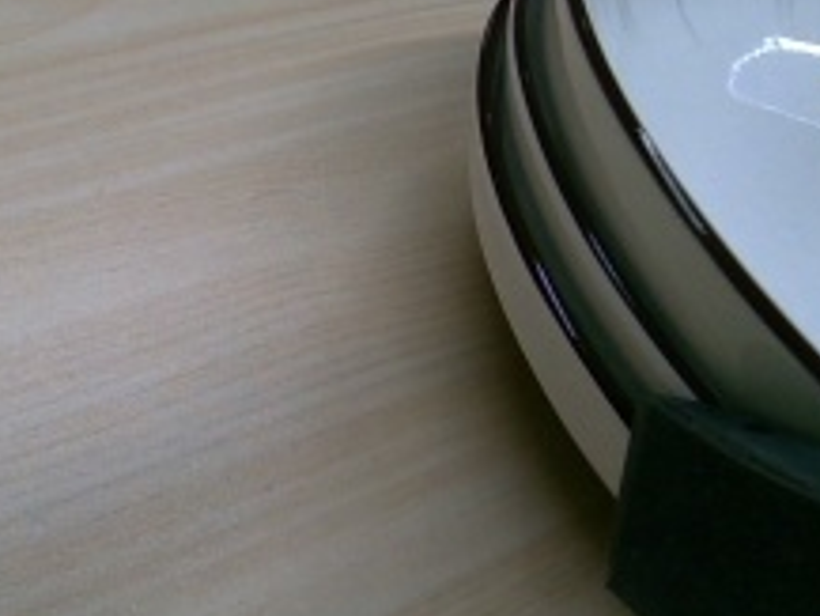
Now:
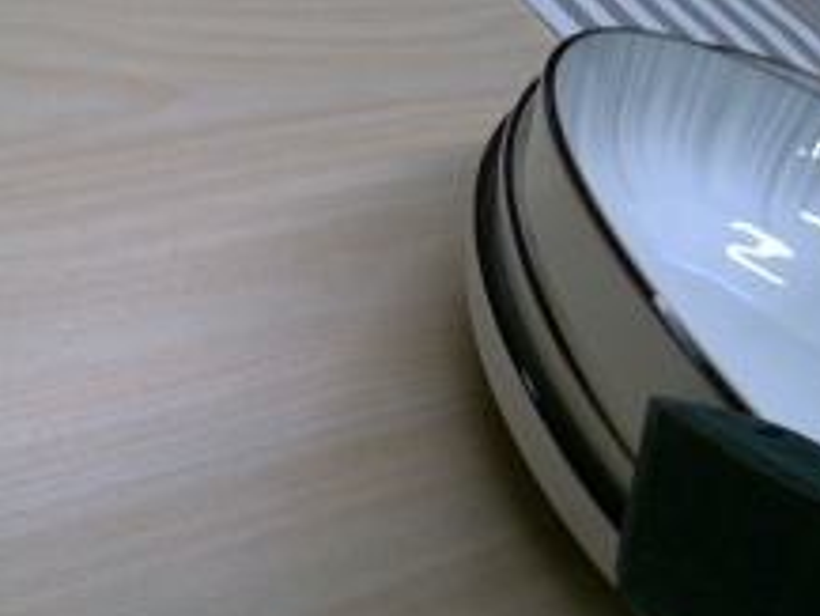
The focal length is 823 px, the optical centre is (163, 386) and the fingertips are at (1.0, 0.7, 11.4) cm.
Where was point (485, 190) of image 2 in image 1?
[490, 83]
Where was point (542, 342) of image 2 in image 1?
[583, 268]
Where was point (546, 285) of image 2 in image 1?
[584, 193]
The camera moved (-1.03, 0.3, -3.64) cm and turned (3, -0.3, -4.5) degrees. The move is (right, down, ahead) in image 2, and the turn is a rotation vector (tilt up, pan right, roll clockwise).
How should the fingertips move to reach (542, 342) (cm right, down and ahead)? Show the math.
Match in image 1: (583, 268)
Lens distortion: small
With the camera's turn undone = (583, 268) rotated by (-3, 0.3, 4.5) degrees = (593, 345)
Disparity in x = 593 - 542 = 51 px
Pixels from centre = 593 - 163 = 430 px
Depth = (focal length * move right - pixels from centre * move ahead) / disparity = (823 * (-1.03) - 430 * (-3.64)) / 51 = (-847.69 - (-1565.2)) / 51 = 717.51 / 51 = 14.1 cm
Right of the camera = (x - centre x) * depth / focal length = (542 - 163) * 14.1 / 823 = 6.5 cm
Down from the camera = (y - centre y) * depth / focal length = (342 - 386) * 14.1 / 823 = -0.8 cm
From the fingertips = (right, down, depth) - fingertips = (6.5, -0.8, 14.1) - (1.0, 0.7, 11.4) = (5.5, -1.5, 2.7) cm
Between the fingers? no
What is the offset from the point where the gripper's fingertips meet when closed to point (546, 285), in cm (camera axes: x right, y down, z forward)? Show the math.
Match in image 1: (584, 193)
Lens distortion: small
With the camera's turn undone = (584, 193) rotated by (-3, 0.3, 4.5) degrees = (597, 271)
Disparity in x = 597 - 546 = 51 px
Pixels from centre = 597 - 163 = 434 px
Depth = (focal length * move right - pixels from centre * move ahead) / disparity = (823 * (-1.03) - 434 * (-3.64)) / 51 = (-847.69 - (-1579.76)) / 51 = 732.07 / 51 = 14.4 cm
Right of the camera = (x - centre x) * depth / focal length = (546 - 163) * 14.4 / 823 = 6.7 cm
Down from the camera = (y - centre y) * depth / focal length = (285 - 386) * 14.4 / 823 = -1.8 cm
From the fingertips = (right, down, depth) - fingertips = (6.7, -1.8, 14.4) - (1.0, 0.7, 11.4) = (5.7, -2.5, 3.0) cm
Between the fingers? no
